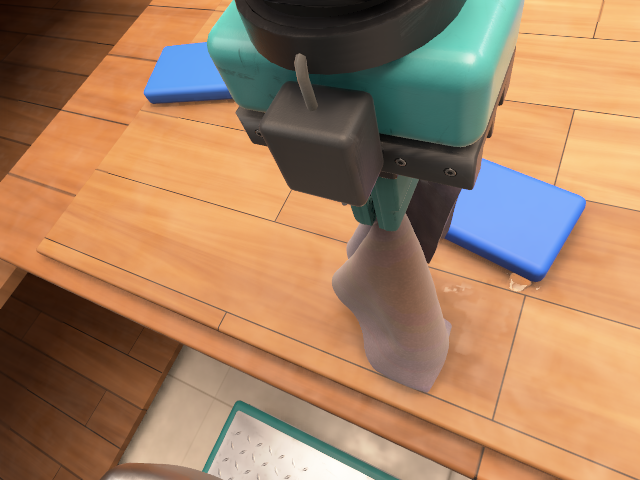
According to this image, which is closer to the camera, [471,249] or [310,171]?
[310,171]

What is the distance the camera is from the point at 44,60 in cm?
102.4

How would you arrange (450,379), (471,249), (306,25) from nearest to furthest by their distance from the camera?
(306,25) → (450,379) → (471,249)

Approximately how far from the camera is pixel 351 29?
0.107m

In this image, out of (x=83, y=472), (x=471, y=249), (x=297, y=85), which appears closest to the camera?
(x=297, y=85)

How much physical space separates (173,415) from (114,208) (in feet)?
2.598

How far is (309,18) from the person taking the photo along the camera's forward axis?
0.112 meters

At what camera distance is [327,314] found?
0.408m

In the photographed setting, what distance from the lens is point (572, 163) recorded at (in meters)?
0.423

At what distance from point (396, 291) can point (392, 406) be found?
0.133 metres

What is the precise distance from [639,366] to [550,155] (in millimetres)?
210

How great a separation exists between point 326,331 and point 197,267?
6.50 inches

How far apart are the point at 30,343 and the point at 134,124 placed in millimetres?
1039

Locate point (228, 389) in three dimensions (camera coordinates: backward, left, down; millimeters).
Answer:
(-1135, 242, 396)

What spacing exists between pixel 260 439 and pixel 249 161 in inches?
25.95

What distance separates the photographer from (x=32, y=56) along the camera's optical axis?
3.433ft

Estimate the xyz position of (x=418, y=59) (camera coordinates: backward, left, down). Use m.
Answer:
(-0.115, -0.027, -0.049)

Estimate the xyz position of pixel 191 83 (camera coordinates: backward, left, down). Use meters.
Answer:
(-0.581, 0.174, -0.212)

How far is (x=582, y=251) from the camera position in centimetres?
38.0

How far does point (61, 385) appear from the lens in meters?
1.206

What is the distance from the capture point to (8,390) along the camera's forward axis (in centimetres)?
123.8

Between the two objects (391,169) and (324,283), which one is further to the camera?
(324,283)

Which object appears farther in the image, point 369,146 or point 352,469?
point 352,469
